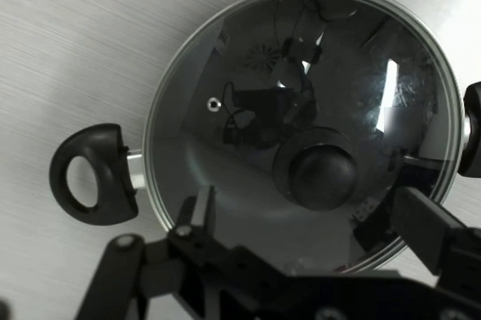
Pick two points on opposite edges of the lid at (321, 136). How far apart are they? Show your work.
Physical size ≈ 24.9 cm
Edges: (145, 136), (461, 136)
Apparent size = 461 - 145 = 316 px
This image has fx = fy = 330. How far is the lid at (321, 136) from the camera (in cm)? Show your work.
Depth = focal length · physical size / apparent size = 330 · 24.9 / 316 = 26.0 cm
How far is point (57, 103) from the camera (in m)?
0.342
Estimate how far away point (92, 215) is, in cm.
26.4
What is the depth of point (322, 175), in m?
0.213
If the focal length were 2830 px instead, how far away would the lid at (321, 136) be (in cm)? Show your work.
Depth = focal length · physical size / apparent size = 2830 · 24.9 / 316 = 223.0 cm
